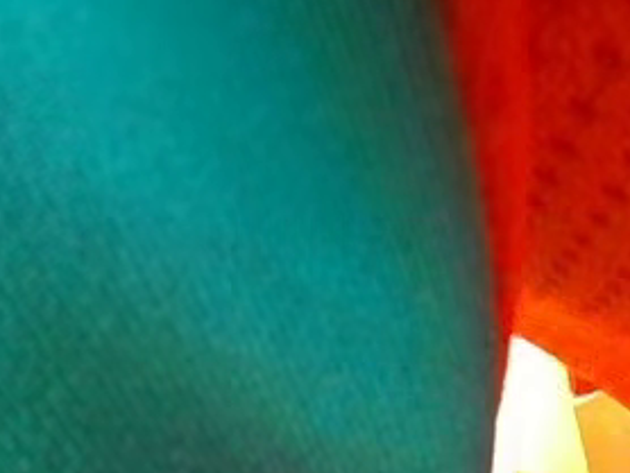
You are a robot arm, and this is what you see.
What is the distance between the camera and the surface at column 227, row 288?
2.2 inches
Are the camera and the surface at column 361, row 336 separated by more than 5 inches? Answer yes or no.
no
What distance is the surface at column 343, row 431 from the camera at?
2.3 inches
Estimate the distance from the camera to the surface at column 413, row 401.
2.3 inches
